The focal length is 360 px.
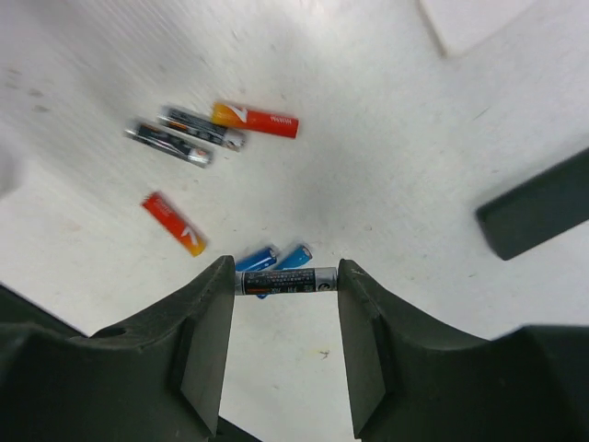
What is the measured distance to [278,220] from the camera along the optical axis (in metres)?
0.213

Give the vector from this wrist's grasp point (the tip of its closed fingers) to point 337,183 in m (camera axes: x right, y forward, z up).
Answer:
(0.028, 0.054, 0.039)

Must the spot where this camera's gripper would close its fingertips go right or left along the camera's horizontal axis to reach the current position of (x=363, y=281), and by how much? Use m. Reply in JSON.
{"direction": "right", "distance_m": 0.025}

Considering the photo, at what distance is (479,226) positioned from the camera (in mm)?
220

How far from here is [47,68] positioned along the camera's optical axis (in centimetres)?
17.1

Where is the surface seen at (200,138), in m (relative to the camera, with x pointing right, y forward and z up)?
(-0.048, 0.188, 0.042)

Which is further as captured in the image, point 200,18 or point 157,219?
point 157,219

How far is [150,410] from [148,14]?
0.166m

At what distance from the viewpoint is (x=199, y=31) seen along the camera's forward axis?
16.6 centimetres

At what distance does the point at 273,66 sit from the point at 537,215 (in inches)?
6.59

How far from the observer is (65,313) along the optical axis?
23.8 cm

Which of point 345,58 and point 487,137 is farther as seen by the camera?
point 487,137

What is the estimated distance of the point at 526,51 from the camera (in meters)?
0.176

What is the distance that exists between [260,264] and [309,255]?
3.0 centimetres

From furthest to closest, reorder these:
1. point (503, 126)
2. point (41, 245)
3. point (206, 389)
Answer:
point (41, 245) > point (503, 126) > point (206, 389)

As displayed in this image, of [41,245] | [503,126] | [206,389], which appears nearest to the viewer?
[206,389]

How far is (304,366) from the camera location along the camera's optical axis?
269mm

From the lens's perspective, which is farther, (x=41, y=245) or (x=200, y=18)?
(x=41, y=245)

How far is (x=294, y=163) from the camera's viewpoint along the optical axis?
0.197 meters

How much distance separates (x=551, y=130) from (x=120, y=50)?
0.225m

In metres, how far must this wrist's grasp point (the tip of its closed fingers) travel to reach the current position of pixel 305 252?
0.068

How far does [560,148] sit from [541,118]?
23 millimetres

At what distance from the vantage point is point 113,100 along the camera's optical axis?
0.179 metres

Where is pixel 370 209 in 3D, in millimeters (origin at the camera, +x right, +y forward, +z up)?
(45, 212, 6)

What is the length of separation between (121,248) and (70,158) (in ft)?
0.190

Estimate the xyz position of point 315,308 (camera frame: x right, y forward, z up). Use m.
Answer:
(0.015, 0.245, -0.060)

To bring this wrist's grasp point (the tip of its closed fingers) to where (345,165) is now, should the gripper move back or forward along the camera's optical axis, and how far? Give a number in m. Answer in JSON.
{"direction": "forward", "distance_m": 0.050}
